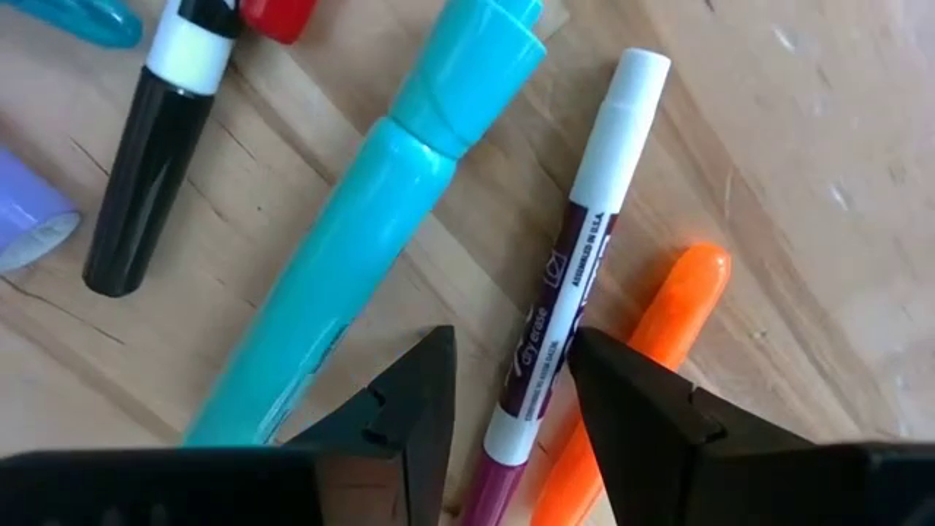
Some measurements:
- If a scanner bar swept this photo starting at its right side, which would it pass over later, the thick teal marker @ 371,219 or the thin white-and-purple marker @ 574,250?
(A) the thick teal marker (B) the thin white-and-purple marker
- A
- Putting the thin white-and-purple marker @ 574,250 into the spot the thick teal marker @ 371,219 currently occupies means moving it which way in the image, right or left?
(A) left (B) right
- A
